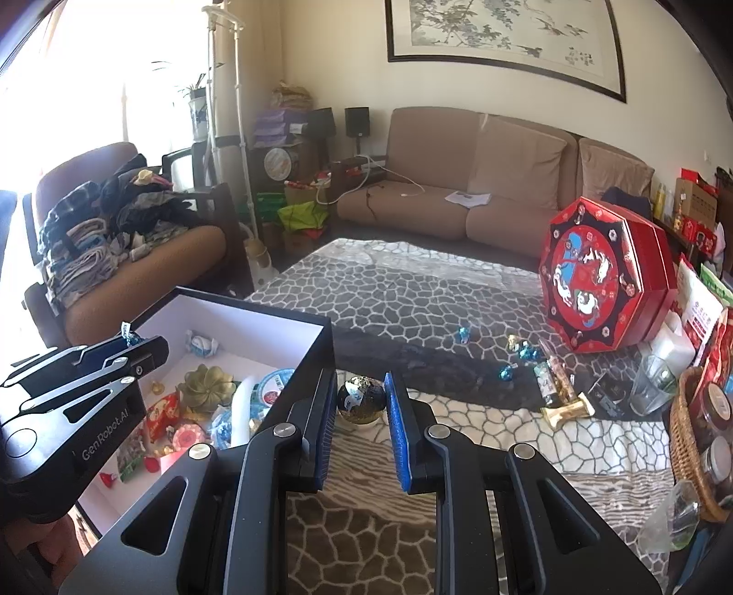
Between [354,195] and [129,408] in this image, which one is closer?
[129,408]

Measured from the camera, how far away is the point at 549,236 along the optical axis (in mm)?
448

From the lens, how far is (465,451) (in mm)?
66

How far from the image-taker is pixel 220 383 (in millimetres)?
357

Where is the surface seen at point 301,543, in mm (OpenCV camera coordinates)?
(-58, 237, 199)

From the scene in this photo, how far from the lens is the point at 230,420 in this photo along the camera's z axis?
0.273 meters

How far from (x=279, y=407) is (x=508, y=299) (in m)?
0.508

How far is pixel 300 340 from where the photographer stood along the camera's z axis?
34.8 centimetres

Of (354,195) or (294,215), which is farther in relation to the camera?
(294,215)

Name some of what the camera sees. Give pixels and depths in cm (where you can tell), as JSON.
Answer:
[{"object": "red octagonal tin", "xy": [605, 275]}, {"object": "gold wrapped bar", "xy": [568, 408], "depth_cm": 29.1}, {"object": "patterned bench", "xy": [412, 284], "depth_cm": 60.1}, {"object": "gold-and-dark foil chocolate", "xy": [361, 398], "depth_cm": 10.6}]

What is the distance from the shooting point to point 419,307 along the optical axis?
1.736 feet

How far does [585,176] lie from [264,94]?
2.231 meters

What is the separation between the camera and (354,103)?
5.392 ft

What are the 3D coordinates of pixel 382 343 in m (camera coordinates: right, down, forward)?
(0.036, 0.065, 0.450)

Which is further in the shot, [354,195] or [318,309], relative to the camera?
[354,195]

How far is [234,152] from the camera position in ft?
4.190

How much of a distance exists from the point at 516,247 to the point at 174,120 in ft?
6.037

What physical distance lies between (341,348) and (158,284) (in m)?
0.688
